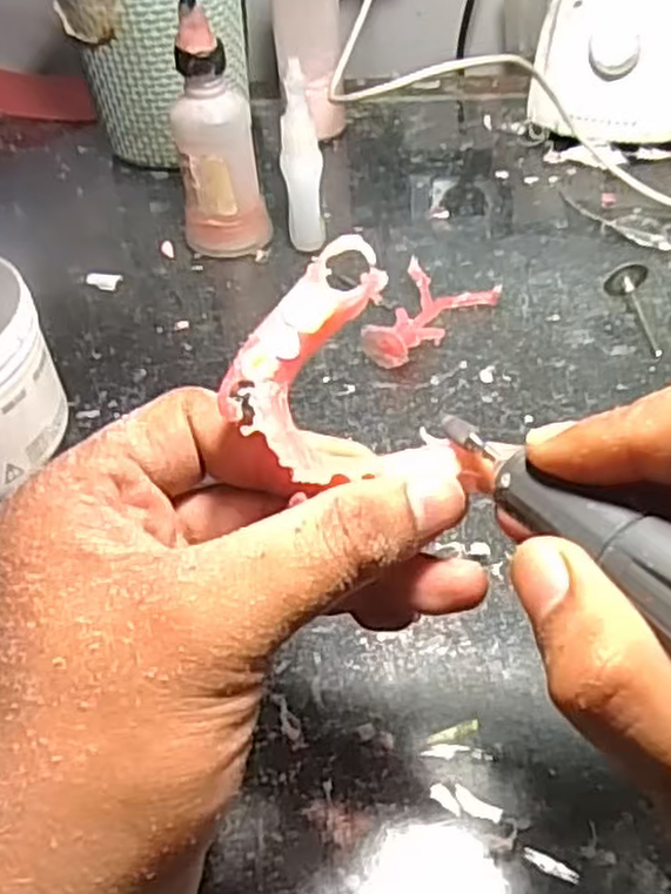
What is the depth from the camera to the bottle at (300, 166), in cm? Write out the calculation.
Edge pixels: (298, 58), (305, 252)
True span parallel to the image plane ≈ 9.3 cm
Span in pixels = √((305 - 298)² + (252 - 58)²) = 194 px
Focal length ≈ 850 px
Depth = focal length · true span / span in pixels = 850 · 9.3 / 194 = 40.7 cm
